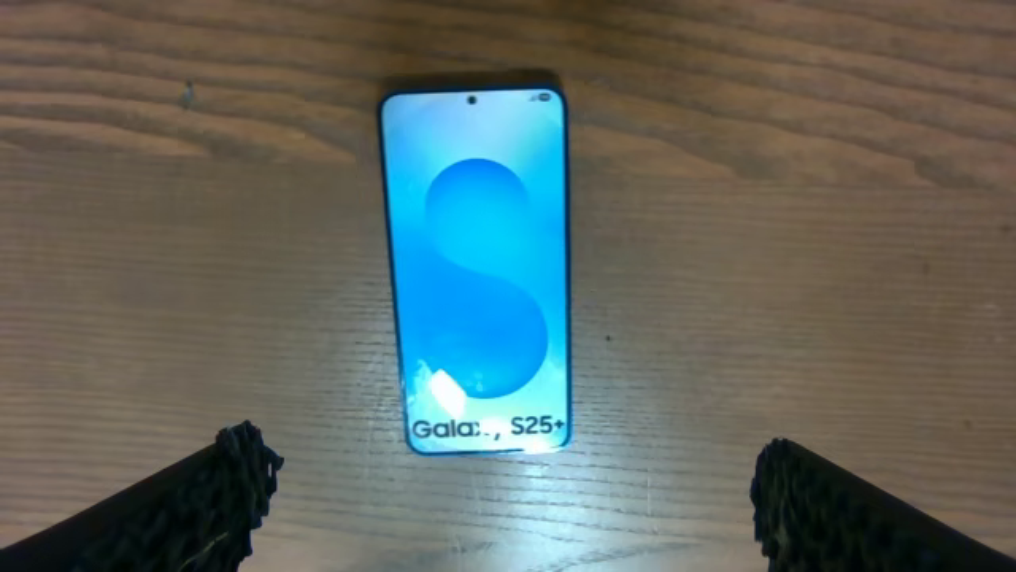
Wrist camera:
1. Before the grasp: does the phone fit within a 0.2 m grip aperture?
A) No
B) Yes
B) Yes
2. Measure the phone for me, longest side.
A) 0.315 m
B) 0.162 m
B) 0.162 m
